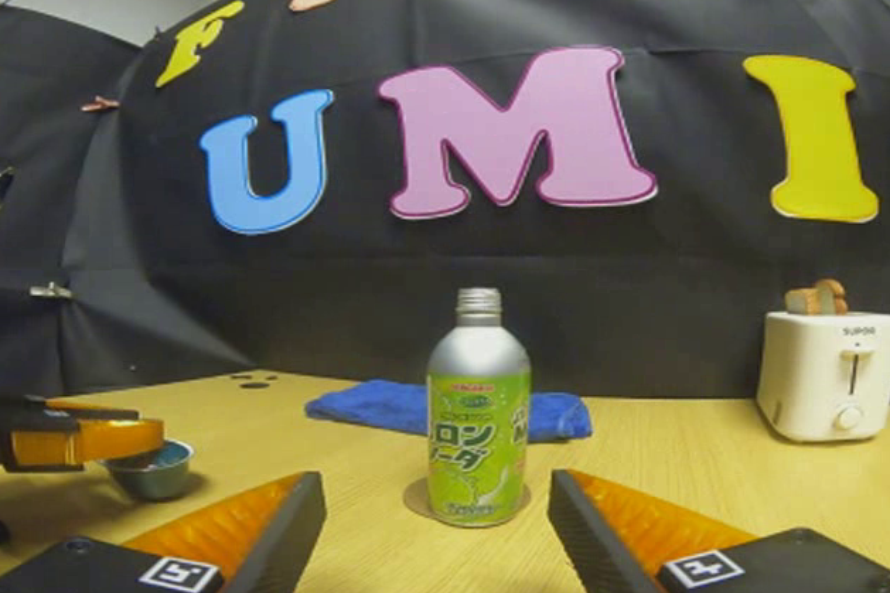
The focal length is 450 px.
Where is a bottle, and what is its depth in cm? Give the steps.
Location: (478, 416)
Edges: (426, 407), (531, 407)
Span in the image = 531 - 426 = 105 px
Actual span: about 6.5 cm
Depth = focal length * actual span / span in the image = 450 * 6.5 / 105 = 27.9 cm
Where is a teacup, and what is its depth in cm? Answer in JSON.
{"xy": [154, 474], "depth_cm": 27.2}
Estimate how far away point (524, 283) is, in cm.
62.5
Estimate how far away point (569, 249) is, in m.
0.593
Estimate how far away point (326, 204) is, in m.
0.707
